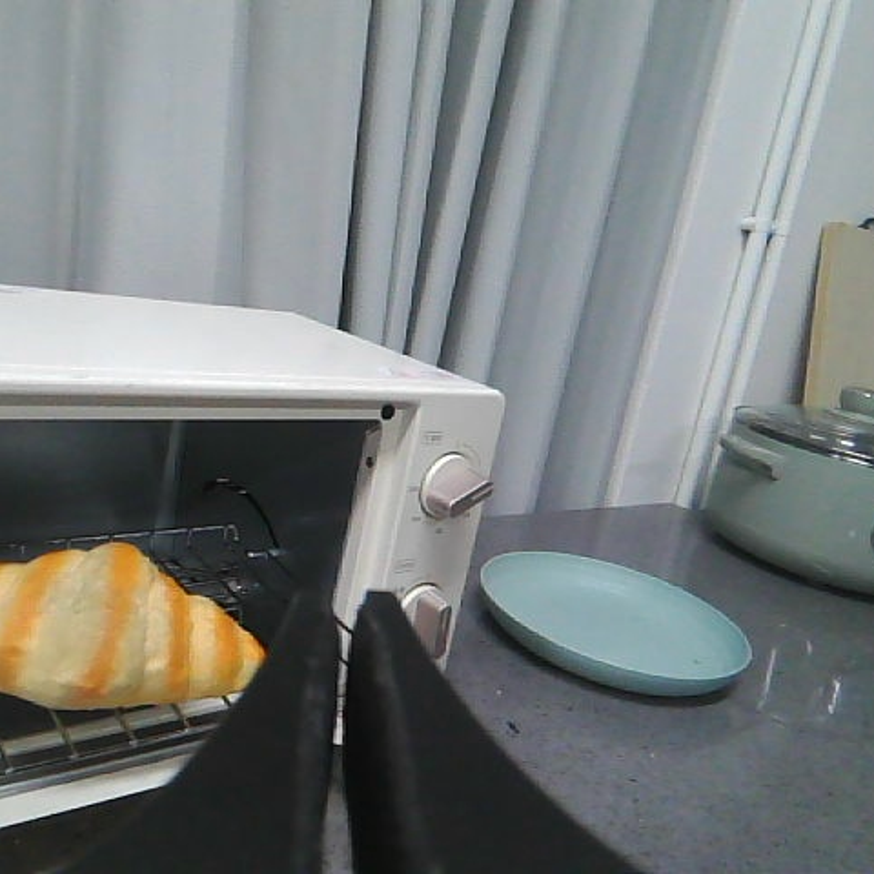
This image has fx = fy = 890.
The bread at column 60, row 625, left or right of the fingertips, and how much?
About 105 mm to the left.
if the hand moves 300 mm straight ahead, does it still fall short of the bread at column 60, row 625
No.
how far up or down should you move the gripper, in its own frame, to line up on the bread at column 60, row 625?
It's 125 mm down in the gripper's frame.
